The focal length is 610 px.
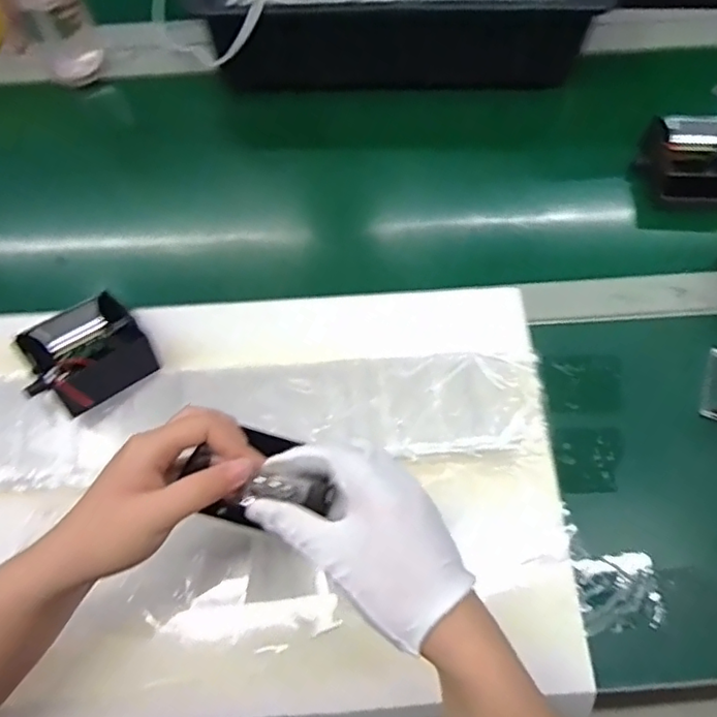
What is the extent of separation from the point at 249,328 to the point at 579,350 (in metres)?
0.297

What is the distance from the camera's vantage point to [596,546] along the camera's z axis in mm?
468

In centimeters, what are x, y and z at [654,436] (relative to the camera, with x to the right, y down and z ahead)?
(24.8, 6.6, 50.7)

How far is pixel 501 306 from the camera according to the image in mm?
556

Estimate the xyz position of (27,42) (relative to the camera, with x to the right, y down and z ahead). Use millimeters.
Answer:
(-350, -333, 652)

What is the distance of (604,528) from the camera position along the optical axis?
18.65 inches

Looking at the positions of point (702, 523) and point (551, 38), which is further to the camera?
point (551, 38)

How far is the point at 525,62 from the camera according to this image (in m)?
0.646

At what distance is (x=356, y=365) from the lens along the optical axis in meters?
0.507

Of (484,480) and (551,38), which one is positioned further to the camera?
(551,38)

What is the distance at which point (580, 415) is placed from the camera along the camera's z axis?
51.4 cm

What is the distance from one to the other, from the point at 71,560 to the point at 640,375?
46.3 cm

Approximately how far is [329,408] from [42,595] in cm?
24.1

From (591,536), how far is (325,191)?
2.634 ft

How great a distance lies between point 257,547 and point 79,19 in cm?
56.2

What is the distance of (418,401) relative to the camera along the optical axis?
50.0 centimetres

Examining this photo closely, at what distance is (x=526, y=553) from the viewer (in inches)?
18.20

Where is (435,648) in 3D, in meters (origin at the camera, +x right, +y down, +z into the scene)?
(0.043, 0.162, 0.333)

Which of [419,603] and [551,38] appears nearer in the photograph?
[419,603]

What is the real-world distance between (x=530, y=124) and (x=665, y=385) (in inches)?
14.09

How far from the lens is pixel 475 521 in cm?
47.0

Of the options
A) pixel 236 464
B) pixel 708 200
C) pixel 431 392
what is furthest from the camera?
pixel 708 200

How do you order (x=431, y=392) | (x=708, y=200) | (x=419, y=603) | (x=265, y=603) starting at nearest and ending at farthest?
(x=419, y=603), (x=265, y=603), (x=431, y=392), (x=708, y=200)
